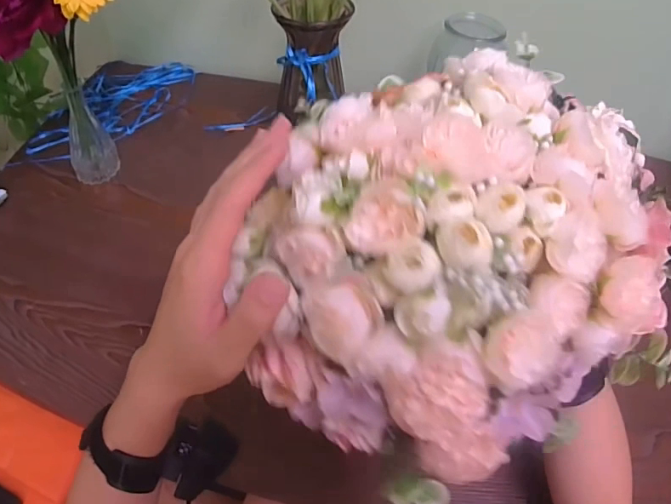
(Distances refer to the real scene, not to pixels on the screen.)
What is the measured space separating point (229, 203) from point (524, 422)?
18.5 cm

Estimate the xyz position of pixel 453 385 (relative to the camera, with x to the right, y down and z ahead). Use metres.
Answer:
(0.052, 0.060, 0.224)

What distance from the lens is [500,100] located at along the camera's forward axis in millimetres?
241

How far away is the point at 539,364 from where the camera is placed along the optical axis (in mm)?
213

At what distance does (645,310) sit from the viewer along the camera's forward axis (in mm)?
222

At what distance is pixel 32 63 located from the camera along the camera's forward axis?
0.745m

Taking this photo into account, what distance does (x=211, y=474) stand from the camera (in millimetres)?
330

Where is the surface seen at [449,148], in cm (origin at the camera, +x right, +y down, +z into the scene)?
(5.2, -4.6, 23.0)

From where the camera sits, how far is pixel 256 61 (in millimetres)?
853

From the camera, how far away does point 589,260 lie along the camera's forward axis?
0.225 m

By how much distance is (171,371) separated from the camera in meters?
0.263

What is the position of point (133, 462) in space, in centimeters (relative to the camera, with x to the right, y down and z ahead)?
(-12.7, 14.1, 30.2)

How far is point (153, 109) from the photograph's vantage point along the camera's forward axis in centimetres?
75.5

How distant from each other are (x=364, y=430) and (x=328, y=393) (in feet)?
0.105
